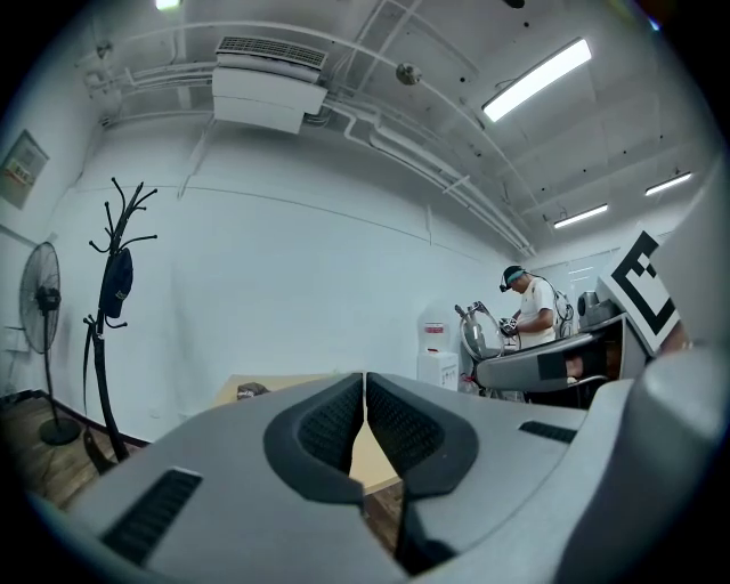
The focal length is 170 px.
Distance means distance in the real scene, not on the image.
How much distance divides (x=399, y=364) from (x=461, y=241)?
7.934 feet

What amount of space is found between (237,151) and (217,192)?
62.2 centimetres

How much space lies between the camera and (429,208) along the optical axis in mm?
2581

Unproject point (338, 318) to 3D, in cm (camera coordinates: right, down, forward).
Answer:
(-25.3, 27.3, 153.4)

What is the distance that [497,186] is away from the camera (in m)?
3.156

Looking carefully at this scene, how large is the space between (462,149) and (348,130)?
2.508 metres

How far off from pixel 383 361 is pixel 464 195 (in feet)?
8.858

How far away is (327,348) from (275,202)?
145.7cm

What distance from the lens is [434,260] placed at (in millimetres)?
2353

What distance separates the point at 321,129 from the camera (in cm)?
190.5

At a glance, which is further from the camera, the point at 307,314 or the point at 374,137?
the point at 374,137

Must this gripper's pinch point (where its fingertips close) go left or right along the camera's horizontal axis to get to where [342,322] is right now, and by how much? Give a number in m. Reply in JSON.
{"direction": "left", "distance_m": 0.222}

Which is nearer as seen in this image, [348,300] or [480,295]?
[348,300]

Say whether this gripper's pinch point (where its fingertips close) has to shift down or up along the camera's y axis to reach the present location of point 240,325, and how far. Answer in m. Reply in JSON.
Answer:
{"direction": "down", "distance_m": 0.231}

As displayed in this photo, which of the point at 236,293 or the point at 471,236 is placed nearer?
the point at 236,293

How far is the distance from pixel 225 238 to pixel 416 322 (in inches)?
83.18

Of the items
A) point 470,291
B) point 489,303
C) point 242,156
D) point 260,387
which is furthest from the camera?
point 489,303

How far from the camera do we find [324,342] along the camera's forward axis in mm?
1430

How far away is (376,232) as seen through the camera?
6.425ft

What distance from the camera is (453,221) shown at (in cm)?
286.3

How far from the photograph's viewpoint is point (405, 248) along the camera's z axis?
2.123 meters

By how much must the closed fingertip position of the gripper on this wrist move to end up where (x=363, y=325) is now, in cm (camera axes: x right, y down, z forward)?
(-3.7, 30.4, 153.0)

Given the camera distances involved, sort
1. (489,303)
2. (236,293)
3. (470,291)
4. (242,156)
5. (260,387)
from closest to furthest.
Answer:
(260,387) < (236,293) < (242,156) < (470,291) < (489,303)

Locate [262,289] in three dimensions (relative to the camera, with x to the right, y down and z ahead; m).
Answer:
(-0.832, 0.005, 1.275)

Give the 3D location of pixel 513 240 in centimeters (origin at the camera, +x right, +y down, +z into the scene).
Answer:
(361.3, -118.9, 341.0)

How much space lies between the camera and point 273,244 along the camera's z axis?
1.384m

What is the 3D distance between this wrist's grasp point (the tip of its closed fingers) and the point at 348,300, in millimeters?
1518
